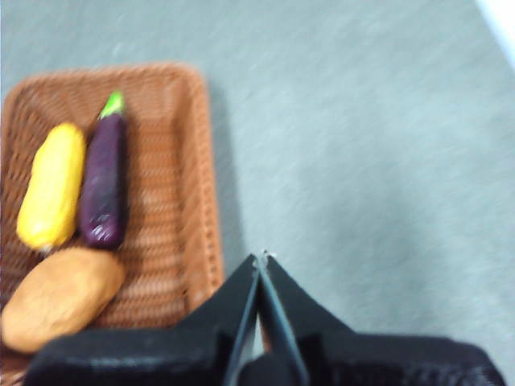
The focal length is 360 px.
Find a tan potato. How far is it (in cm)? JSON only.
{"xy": [59, 298], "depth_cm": 26.2}
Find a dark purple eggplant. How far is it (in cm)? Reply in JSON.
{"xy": [104, 189], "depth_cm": 32.8}
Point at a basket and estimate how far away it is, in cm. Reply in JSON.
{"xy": [181, 173], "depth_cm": 38.3}
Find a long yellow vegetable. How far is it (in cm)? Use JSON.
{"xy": [51, 185], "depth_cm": 32.3}
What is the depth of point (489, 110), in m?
0.468
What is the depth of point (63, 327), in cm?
26.3
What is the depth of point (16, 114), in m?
0.353
